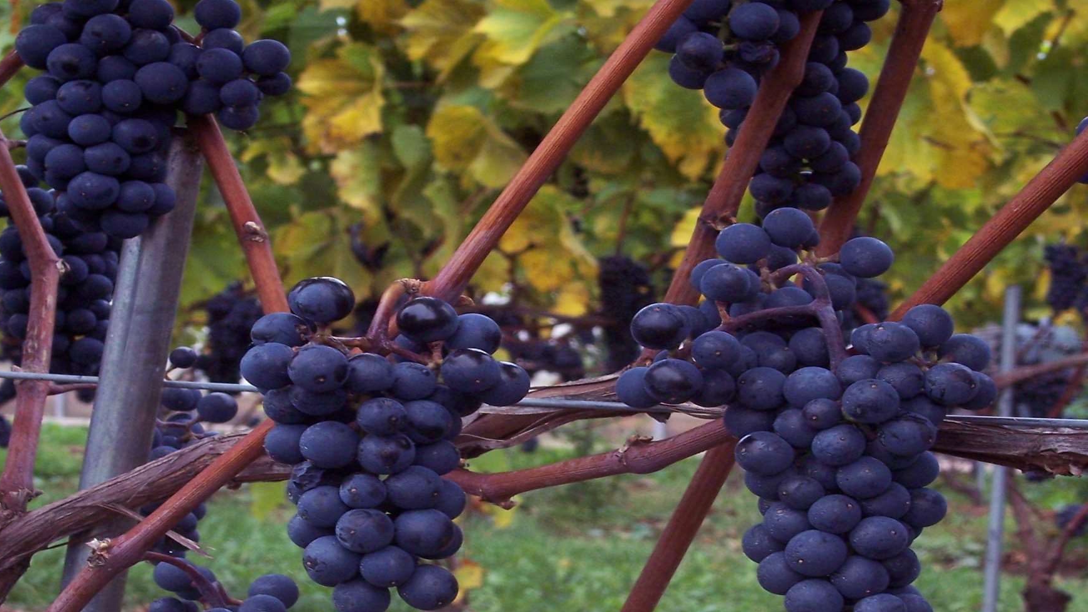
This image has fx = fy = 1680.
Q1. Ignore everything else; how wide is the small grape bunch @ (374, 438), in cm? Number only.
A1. 8.6

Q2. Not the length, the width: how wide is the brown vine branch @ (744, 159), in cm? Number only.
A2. 1.1

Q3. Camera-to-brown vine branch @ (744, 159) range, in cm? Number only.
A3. 61.5

